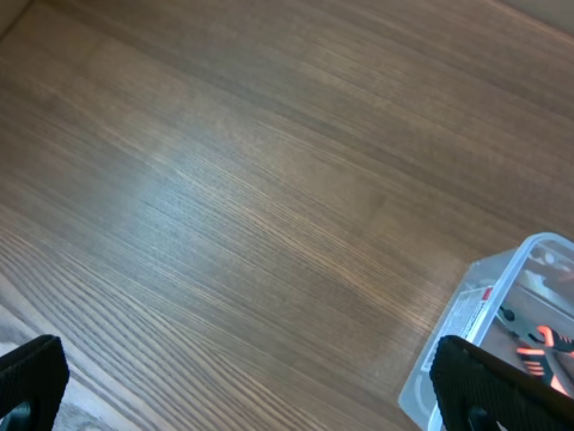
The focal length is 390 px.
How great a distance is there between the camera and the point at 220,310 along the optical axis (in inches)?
14.67

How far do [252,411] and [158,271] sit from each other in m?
0.159

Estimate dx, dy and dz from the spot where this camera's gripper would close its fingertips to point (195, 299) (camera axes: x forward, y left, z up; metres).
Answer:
(0.279, 0.080, -0.048)

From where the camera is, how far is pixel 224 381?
1.175ft

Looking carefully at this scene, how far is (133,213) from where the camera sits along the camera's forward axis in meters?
0.388

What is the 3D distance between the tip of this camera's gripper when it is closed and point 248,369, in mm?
291

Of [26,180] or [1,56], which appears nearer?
[26,180]

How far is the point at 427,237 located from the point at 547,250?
0.340 feet

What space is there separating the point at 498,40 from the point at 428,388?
1.285ft

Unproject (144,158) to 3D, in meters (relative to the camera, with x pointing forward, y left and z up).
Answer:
(0.402, 0.153, 0.061)

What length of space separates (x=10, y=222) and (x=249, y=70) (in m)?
0.304

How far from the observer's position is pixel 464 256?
15.88 inches

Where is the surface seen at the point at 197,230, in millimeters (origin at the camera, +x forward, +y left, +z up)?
(389, 91, -15)

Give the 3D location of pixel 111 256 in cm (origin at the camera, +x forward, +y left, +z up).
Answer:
(37.6, 17.7, -4.2)

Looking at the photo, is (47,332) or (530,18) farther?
(530,18)

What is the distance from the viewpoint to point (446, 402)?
0.305 feet

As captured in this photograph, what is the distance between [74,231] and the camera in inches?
14.94

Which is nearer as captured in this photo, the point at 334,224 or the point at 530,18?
the point at 334,224

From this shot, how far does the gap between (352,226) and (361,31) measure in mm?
233

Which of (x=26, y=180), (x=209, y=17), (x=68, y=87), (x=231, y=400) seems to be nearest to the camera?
(x=231, y=400)

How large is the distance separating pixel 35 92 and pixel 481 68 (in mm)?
505

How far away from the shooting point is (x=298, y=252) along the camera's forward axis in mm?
392

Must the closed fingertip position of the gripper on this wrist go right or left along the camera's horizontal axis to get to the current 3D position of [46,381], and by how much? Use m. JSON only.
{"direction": "left", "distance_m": 0.045}

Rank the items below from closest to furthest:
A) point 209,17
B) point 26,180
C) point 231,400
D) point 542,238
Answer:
point 542,238 < point 231,400 < point 26,180 < point 209,17

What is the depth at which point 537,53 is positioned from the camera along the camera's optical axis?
1.530 ft

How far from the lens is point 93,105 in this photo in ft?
1.354

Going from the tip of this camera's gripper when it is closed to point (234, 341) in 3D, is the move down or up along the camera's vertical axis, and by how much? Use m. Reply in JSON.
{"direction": "down", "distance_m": 0.086}
